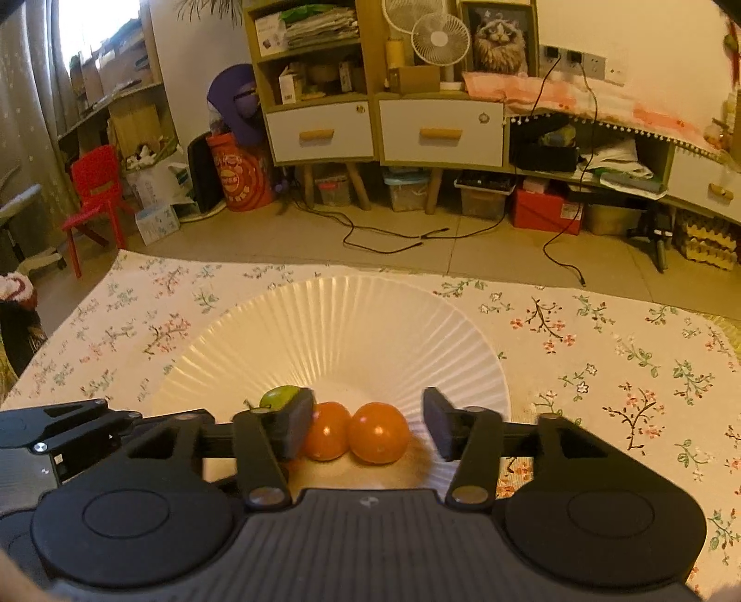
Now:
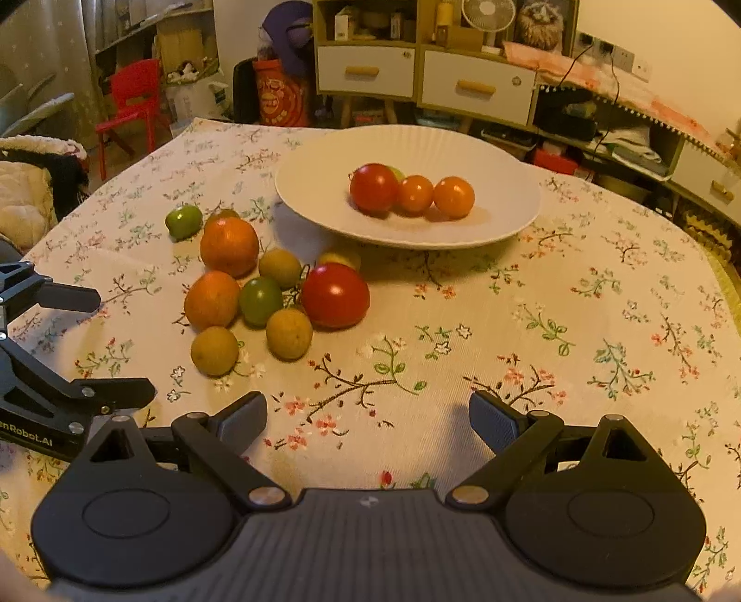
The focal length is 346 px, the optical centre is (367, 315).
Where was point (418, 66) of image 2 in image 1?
[375, 120]
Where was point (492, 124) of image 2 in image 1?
[465, 172]
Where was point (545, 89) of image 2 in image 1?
[517, 121]
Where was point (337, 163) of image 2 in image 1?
[233, 367]
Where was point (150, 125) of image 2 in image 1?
[114, 218]
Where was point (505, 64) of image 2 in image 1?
[468, 100]
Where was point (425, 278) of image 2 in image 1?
hidden
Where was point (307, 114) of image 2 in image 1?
[271, 187]
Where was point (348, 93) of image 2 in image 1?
[306, 161]
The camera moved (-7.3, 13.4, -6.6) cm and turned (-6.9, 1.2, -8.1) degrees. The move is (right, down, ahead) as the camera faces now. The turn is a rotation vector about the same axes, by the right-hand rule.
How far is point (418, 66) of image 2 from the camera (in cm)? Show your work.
Same point in image 1: (375, 120)
Lens distortion: too large to triangulate
Depth ≈ 89.9 cm
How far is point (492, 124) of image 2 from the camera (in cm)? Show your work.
Same point in image 1: (465, 172)
Lens distortion: too large to triangulate
Depth ≈ 98.3 cm
